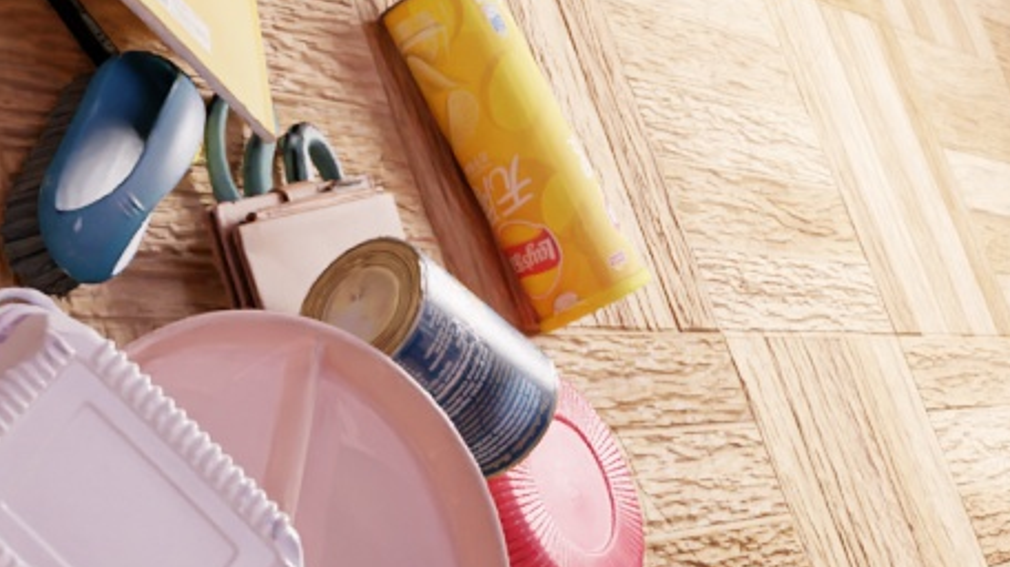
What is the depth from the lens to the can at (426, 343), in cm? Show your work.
Opposite edges: (334, 259), (539, 441)
Physical span across the view ~ 12.7 cm
Span in pixels = sqrt((539 - 334)**2 + (441 - 259)**2) = 274 px
Focal length ~ 2030 px
Distance from the camera = focal length * physical span / span in pixels = 2030 * 12.7 / 274 = 94.1 cm
